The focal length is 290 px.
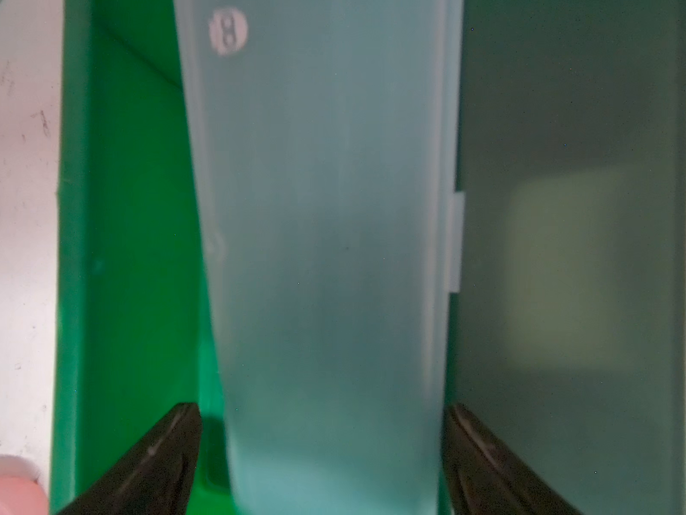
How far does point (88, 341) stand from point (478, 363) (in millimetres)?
141

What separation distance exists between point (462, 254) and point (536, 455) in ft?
0.227

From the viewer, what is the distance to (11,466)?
0.160m

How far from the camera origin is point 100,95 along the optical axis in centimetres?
10.1

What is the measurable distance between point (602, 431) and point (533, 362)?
0.029m

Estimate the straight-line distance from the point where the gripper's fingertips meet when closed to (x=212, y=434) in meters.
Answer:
0.085

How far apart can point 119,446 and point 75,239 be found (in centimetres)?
7.7

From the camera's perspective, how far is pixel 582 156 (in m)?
0.104

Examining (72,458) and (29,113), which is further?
(29,113)

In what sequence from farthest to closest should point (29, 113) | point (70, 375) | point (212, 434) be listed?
point (29, 113), point (212, 434), point (70, 375)

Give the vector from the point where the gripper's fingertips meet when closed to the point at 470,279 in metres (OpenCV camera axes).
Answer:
(0.051, -0.043, 0.014)

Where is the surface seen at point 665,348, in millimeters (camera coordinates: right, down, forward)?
(109, 29, 104)

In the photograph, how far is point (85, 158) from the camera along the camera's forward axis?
0.097 metres

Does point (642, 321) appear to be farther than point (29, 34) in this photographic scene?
No

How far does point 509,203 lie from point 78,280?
15.5cm

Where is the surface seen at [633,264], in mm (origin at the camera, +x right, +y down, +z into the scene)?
(99, 2, 104)

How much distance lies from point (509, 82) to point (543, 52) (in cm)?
1.4

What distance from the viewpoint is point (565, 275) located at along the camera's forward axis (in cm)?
10.4

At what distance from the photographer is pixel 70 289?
96 millimetres

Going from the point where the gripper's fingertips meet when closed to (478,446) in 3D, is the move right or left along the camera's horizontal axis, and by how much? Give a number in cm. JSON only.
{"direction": "right", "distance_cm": 4.2}

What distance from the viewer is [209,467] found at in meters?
0.142

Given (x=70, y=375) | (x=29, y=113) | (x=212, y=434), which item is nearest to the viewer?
(x=70, y=375)

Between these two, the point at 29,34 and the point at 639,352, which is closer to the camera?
the point at 639,352

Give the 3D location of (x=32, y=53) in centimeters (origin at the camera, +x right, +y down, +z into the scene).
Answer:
(-18.7, -11.5, 16.4)

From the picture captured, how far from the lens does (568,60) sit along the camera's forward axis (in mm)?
104

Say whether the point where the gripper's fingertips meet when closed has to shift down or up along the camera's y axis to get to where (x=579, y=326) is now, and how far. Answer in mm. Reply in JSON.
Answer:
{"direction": "up", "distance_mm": 28}

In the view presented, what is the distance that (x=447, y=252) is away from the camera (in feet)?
0.361
